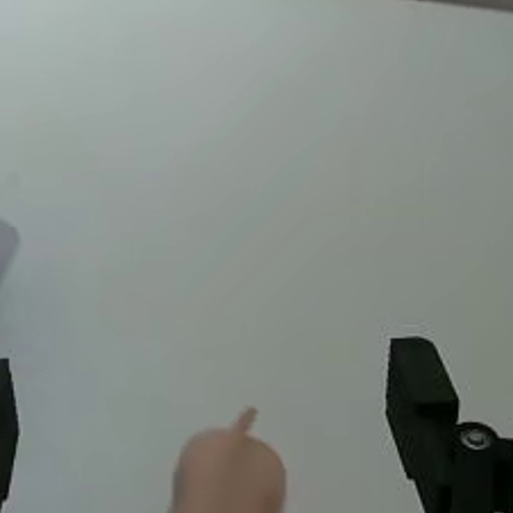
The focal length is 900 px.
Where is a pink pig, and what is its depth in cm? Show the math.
Location: (221, 493)
Opposite edges: (173, 485), (287, 485)
Apparent size = 287 - 173 = 114 px
True size ≈ 2.9 cm
Depth = focal length × true size / apparent size = 900 × 2.9 / 114 = 22.9 cm
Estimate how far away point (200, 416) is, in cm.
29.6
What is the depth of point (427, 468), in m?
0.155
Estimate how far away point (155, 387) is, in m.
0.304
